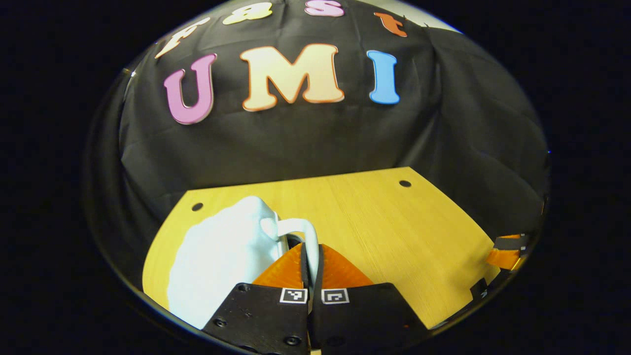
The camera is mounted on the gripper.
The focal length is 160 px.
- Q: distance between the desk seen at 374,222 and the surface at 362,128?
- approx. 0.407 m
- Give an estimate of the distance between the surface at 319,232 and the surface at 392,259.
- approx. 0.196 m
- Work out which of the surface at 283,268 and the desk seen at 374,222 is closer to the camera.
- the surface at 283,268
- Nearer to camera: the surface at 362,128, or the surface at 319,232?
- the surface at 319,232
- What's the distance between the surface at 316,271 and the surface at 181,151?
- approx. 0.717 m
